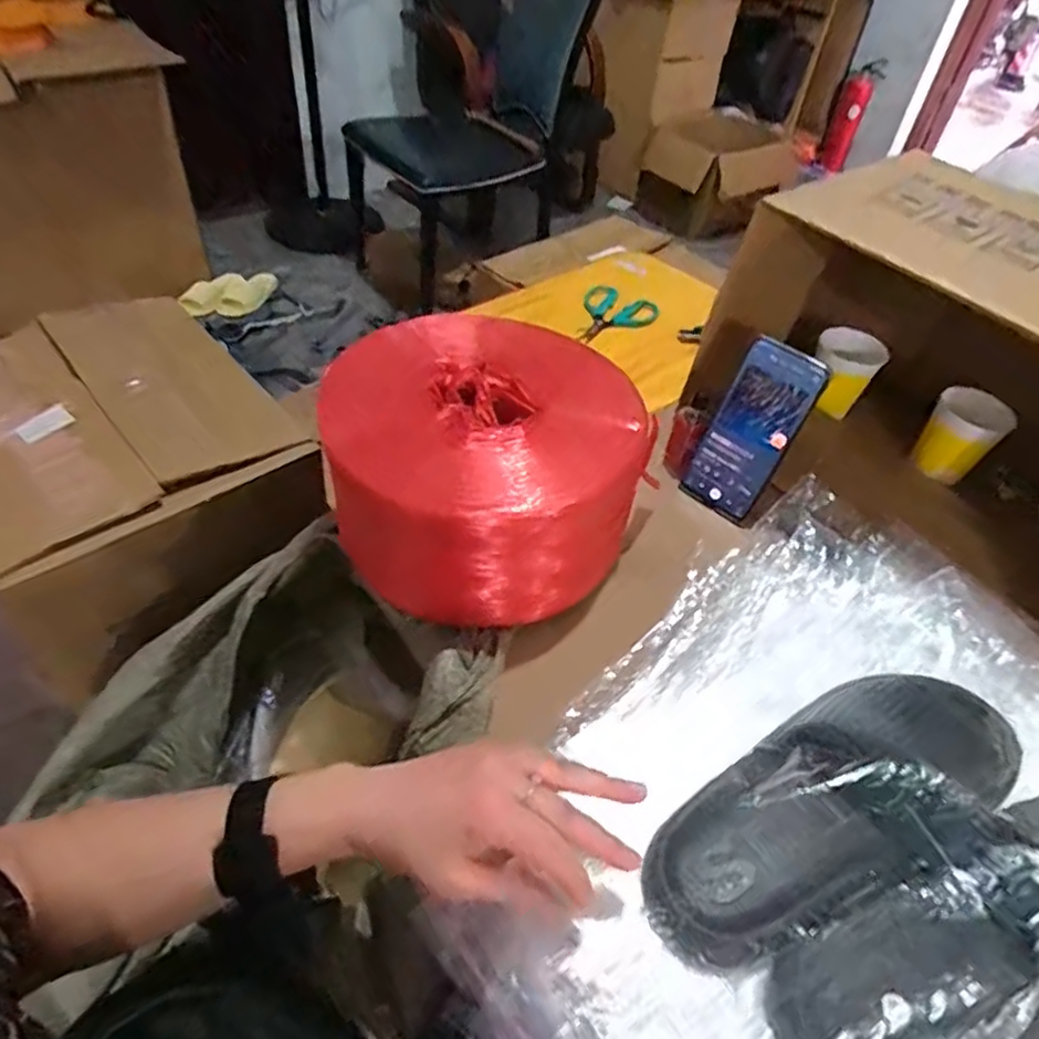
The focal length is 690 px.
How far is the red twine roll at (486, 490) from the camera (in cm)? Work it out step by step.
Edge pixels: (319, 433), (657, 433)
Actual span across the line of sight ≈ 28.6 cm
Span in pixels = 657 - 319 = 338 px
Distance = focal length · actual span / span in pixels = 690 · 28.6 / 338 = 58.4 cm
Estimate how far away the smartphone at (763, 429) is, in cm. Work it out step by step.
Edge pixels: (796, 350), (711, 508)
Actual span across the line of sight ≈ 16.4 cm
Span in pixels = √((796 - 711)² + (508 - 350)²) = 179 px
Distance = focal length · actual span / span in pixels = 690 · 16.4 / 179 = 63.2 cm
